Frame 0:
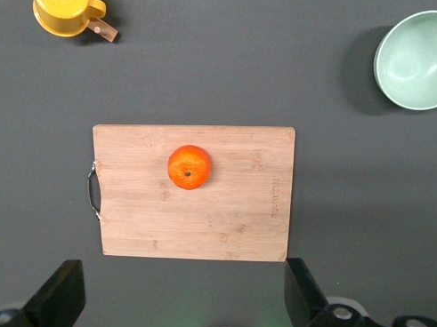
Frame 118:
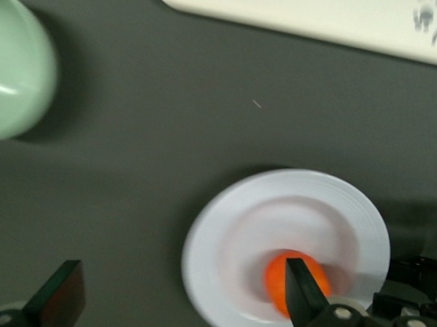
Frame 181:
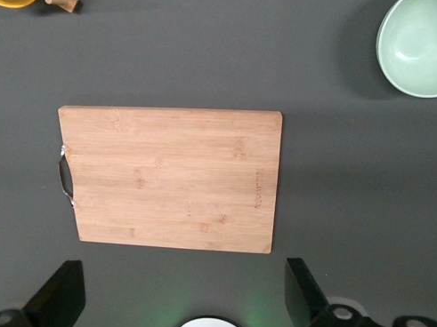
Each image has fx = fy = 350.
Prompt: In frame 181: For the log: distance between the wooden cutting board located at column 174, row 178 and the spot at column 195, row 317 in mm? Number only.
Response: 295

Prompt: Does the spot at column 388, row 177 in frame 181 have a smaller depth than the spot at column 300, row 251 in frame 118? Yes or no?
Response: No.

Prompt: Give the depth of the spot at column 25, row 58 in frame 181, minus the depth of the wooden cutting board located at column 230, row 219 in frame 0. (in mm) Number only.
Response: -107

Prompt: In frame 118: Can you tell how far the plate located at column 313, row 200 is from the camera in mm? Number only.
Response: 368

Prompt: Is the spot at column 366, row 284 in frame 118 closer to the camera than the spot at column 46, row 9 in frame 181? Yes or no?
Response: Yes.

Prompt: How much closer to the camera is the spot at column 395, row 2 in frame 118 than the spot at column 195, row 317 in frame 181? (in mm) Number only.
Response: 332

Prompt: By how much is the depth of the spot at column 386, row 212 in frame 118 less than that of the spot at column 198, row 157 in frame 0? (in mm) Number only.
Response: 119

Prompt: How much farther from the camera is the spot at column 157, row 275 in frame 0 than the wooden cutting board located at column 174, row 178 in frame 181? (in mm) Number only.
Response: 109

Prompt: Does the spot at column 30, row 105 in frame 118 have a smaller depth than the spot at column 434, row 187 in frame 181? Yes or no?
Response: Yes.

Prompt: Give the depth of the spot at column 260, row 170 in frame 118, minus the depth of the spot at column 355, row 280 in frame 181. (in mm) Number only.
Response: -221

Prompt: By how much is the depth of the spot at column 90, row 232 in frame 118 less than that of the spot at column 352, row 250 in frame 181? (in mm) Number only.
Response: 185

